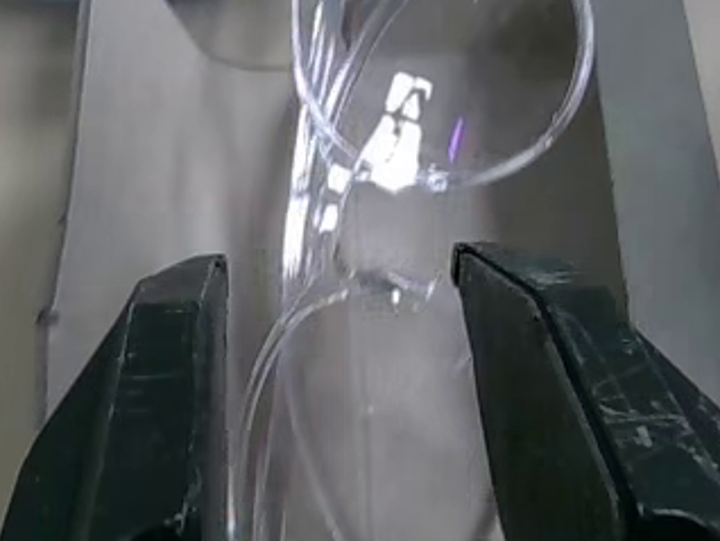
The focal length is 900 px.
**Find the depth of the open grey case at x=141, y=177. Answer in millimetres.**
The depth is 144 millimetres.

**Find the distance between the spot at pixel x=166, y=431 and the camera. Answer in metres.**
Looks like 0.072 metres.

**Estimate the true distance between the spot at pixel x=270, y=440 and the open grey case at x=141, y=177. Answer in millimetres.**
The distance is about 50 millimetres.

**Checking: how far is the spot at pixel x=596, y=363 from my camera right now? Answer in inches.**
I'd say 3.2 inches.

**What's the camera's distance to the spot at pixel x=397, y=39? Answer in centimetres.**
Approximately 16.9 centimetres.

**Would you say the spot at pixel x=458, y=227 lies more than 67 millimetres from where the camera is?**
yep

